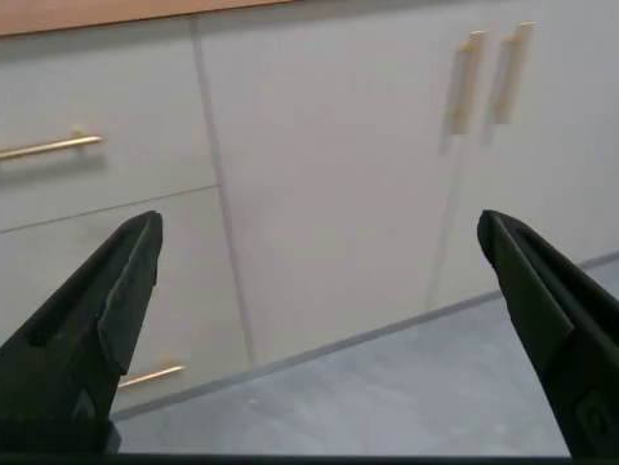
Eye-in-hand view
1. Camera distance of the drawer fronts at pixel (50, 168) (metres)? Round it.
Roughly 0.48 metres.
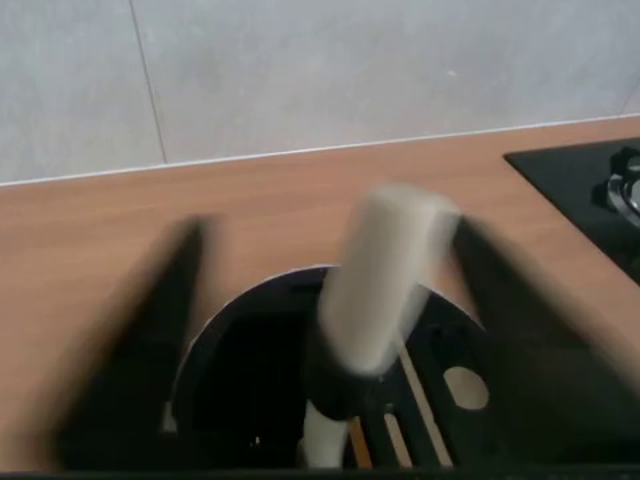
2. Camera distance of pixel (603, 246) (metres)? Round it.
Roughly 0.53 metres.
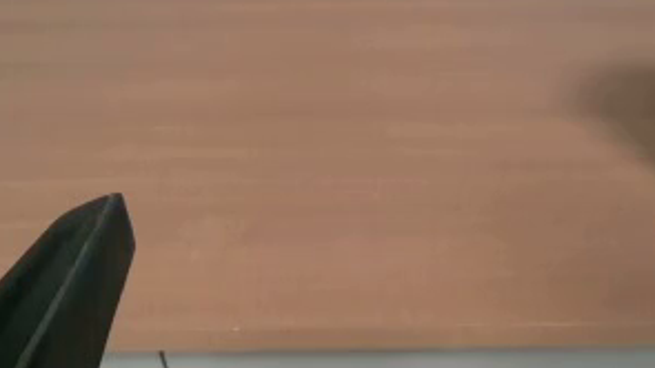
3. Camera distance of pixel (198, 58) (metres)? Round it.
Roughly 0.67 metres.
